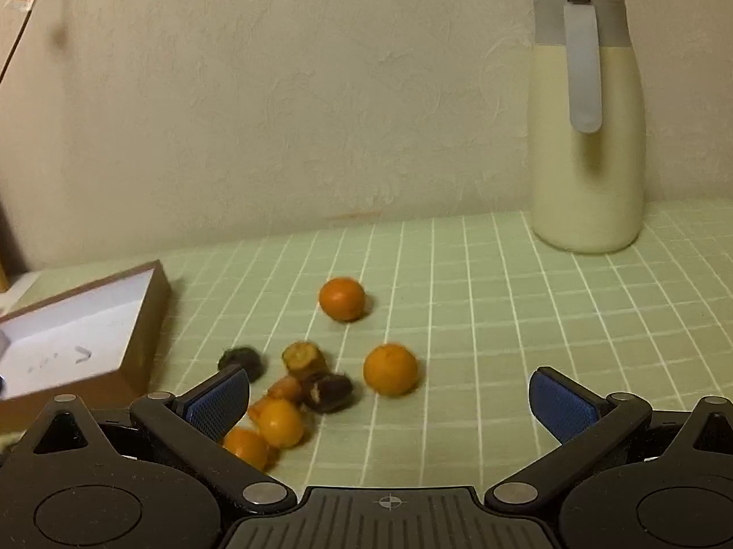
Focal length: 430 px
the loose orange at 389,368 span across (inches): 1.7
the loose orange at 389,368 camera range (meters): 0.295
